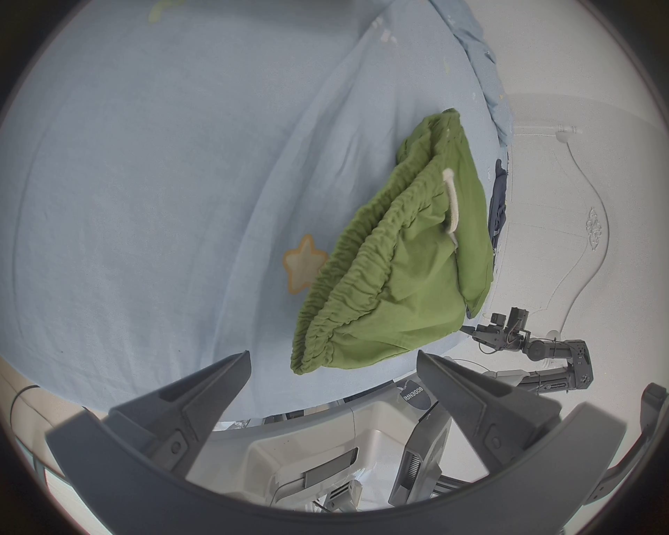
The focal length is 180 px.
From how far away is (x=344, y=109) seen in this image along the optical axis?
0.342ft

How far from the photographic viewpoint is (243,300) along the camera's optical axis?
0.314 ft

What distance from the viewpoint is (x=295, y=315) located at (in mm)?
120

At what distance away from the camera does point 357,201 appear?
0.13 meters

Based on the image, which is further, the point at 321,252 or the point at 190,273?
the point at 321,252

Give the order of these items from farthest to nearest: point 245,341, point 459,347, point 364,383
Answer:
point 459,347 > point 364,383 > point 245,341

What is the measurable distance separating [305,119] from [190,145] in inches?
2.66

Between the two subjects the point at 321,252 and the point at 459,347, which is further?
the point at 459,347

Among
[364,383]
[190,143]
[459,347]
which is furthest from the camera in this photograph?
[459,347]

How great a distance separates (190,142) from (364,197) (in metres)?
0.12

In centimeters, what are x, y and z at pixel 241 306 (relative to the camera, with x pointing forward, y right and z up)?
(9.6, -5.2, -2.2)

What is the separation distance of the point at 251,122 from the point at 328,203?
68mm

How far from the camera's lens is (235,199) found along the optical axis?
0.08 meters

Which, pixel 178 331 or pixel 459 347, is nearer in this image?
pixel 178 331

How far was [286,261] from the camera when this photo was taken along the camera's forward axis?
108mm

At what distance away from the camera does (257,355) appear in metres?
0.11

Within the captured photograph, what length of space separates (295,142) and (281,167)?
0.75 inches

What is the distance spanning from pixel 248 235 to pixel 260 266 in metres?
0.02

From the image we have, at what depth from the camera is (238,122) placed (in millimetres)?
71

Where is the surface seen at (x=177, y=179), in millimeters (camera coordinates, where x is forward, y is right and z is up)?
(62, -73, 41)

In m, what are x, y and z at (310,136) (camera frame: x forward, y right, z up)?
(0.096, -0.014, 0.081)

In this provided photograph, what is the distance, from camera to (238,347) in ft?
0.32

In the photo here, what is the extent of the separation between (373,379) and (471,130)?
0.51m
